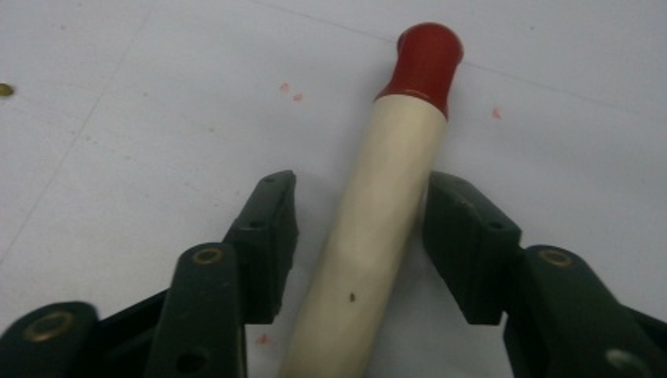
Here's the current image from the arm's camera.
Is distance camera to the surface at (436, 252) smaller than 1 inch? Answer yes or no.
No
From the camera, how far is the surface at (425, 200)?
3.9 inches
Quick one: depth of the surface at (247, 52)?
5.0 inches
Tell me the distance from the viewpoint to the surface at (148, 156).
4.5 inches
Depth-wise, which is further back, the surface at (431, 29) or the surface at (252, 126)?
The surface at (252, 126)
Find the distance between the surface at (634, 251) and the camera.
4.4 inches
